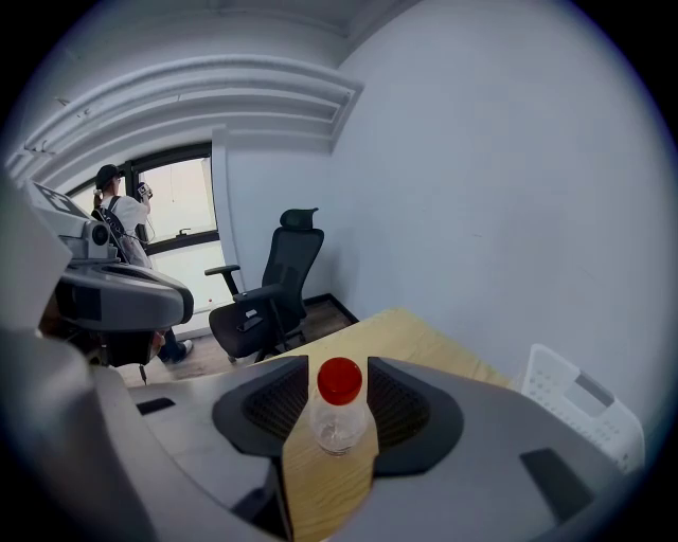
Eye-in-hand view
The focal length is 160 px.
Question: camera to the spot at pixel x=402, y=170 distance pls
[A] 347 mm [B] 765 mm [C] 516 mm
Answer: B

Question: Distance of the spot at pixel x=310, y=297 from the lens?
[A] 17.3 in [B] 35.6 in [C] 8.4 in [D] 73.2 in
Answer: D

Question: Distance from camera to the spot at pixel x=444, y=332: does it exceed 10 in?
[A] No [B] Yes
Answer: B

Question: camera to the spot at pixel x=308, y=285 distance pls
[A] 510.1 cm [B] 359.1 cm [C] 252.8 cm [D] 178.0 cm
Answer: D

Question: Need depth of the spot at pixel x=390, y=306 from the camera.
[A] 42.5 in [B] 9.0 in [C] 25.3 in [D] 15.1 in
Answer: A

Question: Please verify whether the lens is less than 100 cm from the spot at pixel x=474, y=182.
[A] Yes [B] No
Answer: A

